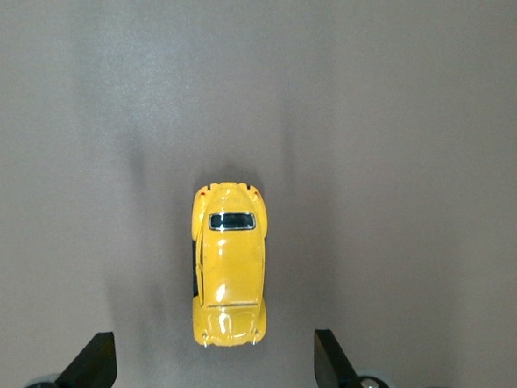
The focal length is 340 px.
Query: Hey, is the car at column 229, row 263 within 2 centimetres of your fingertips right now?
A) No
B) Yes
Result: A) No
